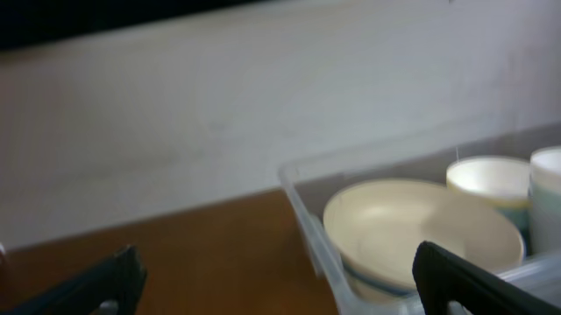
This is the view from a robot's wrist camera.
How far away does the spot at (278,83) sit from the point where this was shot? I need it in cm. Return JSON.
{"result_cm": 59.5}
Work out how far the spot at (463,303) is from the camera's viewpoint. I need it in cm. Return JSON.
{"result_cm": 7.2}
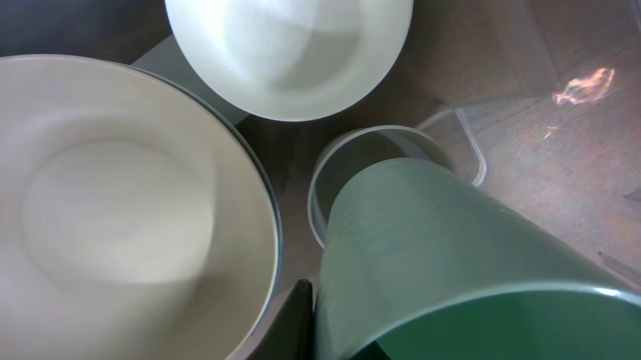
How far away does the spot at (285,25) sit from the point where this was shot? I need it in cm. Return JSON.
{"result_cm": 20.2}
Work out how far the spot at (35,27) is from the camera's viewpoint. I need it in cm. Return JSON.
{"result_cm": 20.8}
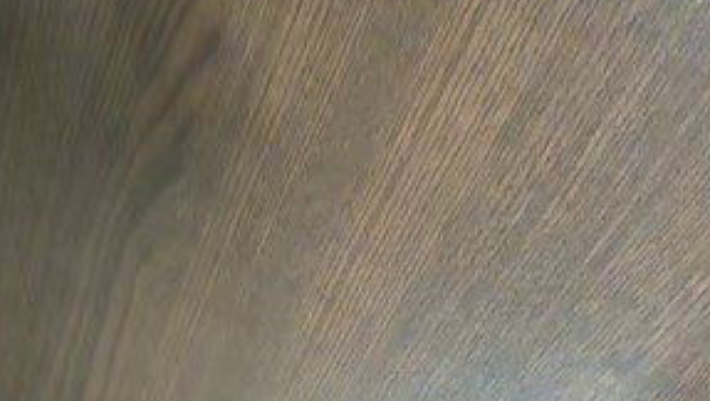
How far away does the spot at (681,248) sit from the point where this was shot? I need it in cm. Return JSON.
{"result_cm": 26.5}
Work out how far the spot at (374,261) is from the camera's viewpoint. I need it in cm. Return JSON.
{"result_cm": 29.8}
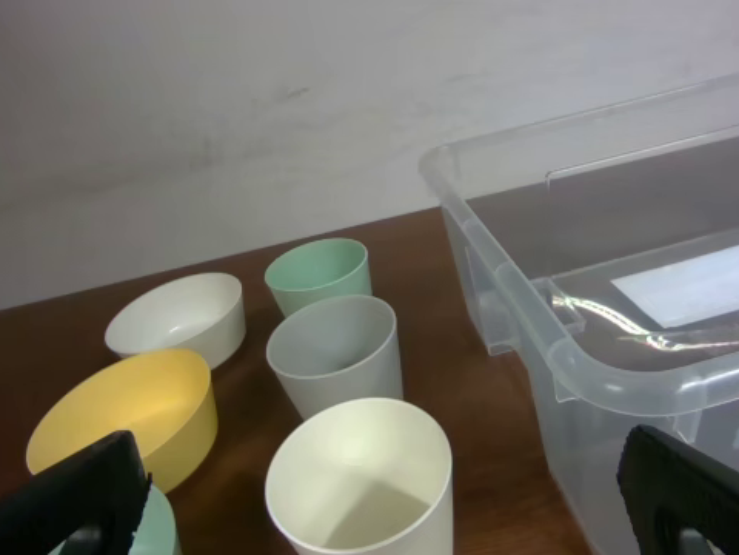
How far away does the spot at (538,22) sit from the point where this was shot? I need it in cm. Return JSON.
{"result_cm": 53.5}
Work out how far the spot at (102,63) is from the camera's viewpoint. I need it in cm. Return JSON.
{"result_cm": 53.2}
